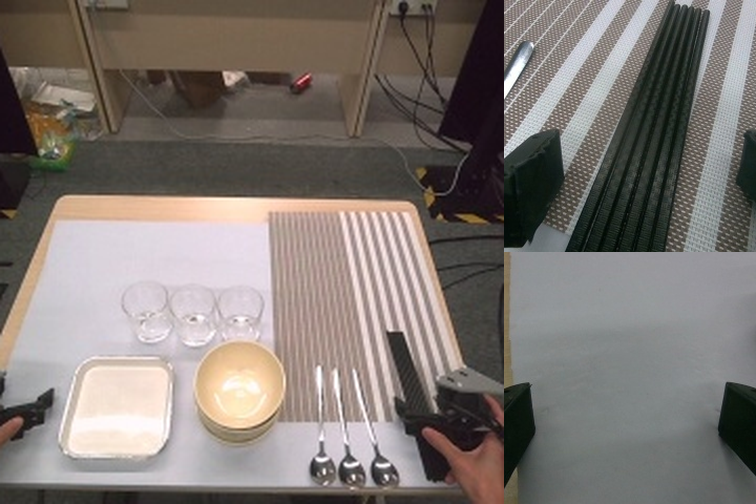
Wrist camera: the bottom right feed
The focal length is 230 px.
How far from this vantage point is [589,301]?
0.146m

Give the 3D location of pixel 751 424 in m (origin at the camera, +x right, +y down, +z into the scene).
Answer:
(0.040, 0.016, 0.079)

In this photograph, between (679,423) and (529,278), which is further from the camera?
(529,278)

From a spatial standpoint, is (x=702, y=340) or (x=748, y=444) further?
(x=702, y=340)

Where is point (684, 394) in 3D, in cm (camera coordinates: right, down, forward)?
(2.8, 0.8, 12.1)

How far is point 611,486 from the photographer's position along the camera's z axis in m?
0.098

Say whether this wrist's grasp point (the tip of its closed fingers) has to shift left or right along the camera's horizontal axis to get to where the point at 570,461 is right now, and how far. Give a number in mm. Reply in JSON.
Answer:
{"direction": "left", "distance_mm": 26}

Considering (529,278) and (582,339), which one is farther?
(529,278)

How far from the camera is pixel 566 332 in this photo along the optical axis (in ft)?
0.438

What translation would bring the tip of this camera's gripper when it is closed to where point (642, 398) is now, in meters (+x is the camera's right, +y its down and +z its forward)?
(0.007, 0.003, 0.004)

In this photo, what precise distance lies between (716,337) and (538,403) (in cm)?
10.8

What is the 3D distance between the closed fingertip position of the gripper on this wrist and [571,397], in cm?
2.9

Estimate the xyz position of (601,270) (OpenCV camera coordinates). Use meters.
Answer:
(-0.021, -0.077, 0.160)

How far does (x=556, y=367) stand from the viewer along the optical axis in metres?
0.122

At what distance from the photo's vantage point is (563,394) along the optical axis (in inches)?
4.56

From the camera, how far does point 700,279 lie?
0.531ft

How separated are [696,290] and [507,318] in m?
0.132

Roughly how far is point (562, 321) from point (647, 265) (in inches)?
3.04

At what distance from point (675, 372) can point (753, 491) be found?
6.3 centimetres

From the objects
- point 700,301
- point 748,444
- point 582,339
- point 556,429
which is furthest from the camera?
point 700,301

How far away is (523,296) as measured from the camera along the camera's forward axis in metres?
0.144

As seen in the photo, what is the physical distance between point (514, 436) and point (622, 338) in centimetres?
8.2

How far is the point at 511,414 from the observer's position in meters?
0.071

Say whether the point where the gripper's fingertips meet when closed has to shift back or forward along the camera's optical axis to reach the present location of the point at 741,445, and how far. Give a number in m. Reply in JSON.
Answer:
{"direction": "back", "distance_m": 0.030}

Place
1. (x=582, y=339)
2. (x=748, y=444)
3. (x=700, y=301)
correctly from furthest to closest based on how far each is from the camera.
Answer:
1. (x=700, y=301)
2. (x=582, y=339)
3. (x=748, y=444)

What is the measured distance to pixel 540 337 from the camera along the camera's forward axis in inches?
5.12
